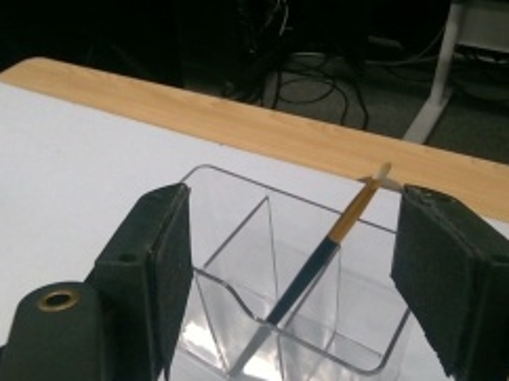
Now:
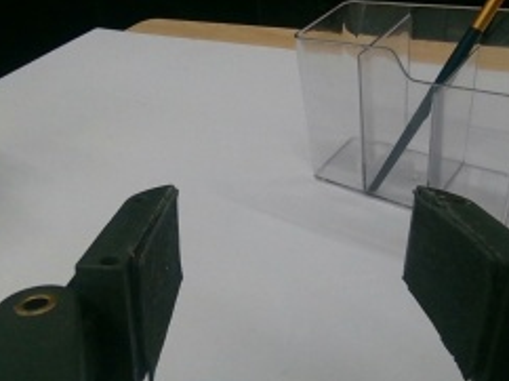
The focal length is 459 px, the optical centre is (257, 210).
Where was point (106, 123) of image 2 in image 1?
out of view
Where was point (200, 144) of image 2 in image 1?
[56, 275]
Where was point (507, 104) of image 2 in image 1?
[352, 373]
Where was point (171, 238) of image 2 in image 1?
on the gripper
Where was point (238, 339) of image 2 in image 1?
out of view
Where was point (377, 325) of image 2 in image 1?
out of view
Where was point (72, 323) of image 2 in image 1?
on the gripper
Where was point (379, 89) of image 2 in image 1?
[222, 309]
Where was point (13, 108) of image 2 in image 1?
out of view
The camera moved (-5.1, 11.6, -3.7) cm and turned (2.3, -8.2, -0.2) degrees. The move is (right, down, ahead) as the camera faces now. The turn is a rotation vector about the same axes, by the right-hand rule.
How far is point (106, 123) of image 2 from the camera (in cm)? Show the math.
Same point in image 1: out of view, so can't triangulate
Depth by eye ~ 44.5 cm
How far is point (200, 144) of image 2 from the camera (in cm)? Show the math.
Same point in image 1: (56, 275)
Lens distortion: small
Corrected for the turn = (56, 275) rotated by (-2.3, 8.2, 0.2) degrees = (129, 290)
Disparity in y = 290 - 144 = 146 px
Pixels from centre = 290 - 210 = 80 px
Depth = (focal length * move down - pixels from centre * move ahead) / disparity = (459 * 11.6 - 80 * (-3.7)) / 146 = (5324.4 - (-296)) / 146 = 5620.4 / 146 = 38.5 cm
